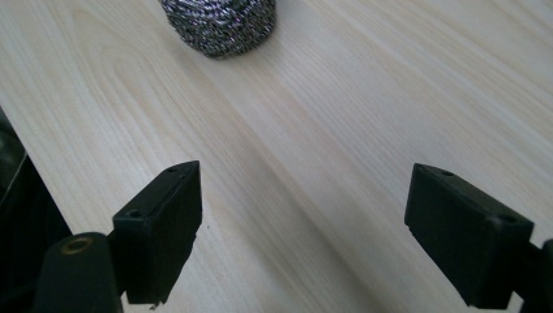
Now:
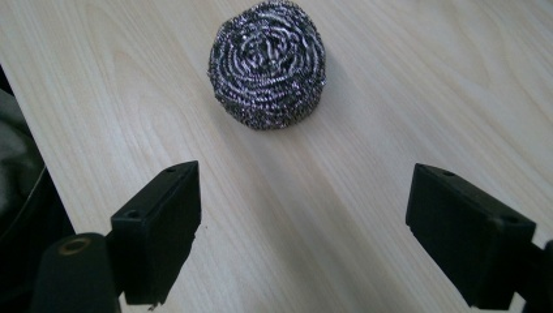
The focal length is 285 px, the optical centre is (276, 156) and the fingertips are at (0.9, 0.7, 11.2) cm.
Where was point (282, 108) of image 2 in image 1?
[232, 15]
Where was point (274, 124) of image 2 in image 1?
[231, 44]
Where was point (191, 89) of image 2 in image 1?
[150, 34]
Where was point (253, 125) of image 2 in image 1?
[210, 49]
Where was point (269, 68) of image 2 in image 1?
out of view
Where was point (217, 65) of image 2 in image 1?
out of view
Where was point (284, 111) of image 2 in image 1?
[236, 20]
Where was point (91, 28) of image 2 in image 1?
out of view
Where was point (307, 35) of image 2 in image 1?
out of view
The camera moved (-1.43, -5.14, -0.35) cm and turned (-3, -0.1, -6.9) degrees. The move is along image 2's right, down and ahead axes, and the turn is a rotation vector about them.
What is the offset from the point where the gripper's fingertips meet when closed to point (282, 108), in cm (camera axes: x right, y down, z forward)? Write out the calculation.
Match in image 1: (232, 15)
Lens distortion: small
Corrected for the turn = (232, 15) rotated by (3, 0.1, 6.9) degrees = (250, -8)
Disparity in y = -8 − 108 = -116 px
Pixels from centre = -8 − 156 = -164 px
Depth = (focal length × move down − pixels from centre × move ahead) ÷ disparity = (285 × (-5.14) − (-164) × (-0.35)) ÷ (-116) = (-1464.9 − 57.4) ÷ (-116) = -1522.3 ÷ (-116) = 13.1 cm
Right of the camera = (x − centre x) × depth ÷ focal length = (282 − 276) × 13.1 ÷ 285 = 0.3 cm
Down from the camera = (y − centre y) × depth ÷ focal length = (108 − 156) × 13.1 ÷ 285 = -2.2 cm
From the fingertips = (right, down, depth) − fingertips = (0.3, -2.2, 13.1) − (0.9, 0.7, 11.2) = (-0.6, -2.9, 1.9) cm
Between the fingers? no
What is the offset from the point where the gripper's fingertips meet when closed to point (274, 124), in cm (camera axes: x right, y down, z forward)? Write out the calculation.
Match in image 1: (231, 44)
Lens distortion: small
Corrected for the turn = (231, 44) rotated by (3, 0.1, 6.9) degrees = (245, 22)
Disparity in y = 22 − 124 = -102 px
Pixels from centre = 22 − 156 = -134 px
Depth = (focal length × move down − pixels from centre × move ahead) ÷ disparity = (285 × (-5.14) − (-134) × (-0.35)) ÷ (-102) = (-1464.9 − 46.9) ÷ (-102) = -1511.8 ÷ (-102) = 14.8 cm
Right of the camera = (x − centre x) × depth ÷ focal length = (274 − 276) × 14.8 ÷ 285 = -0.1 cm
Down from the camera = (y − centre y) × depth ÷ focal length = (124 − 156) × 14.8 ÷ 285 = -1.7 cm
From the fingertips = (right, down, depth) − fingertips = (-0.1, -1.7, 14.8) − (0.9, 0.7, 11.2) = (-1.0, -2.4, 3.6) cm
Between the fingers? no
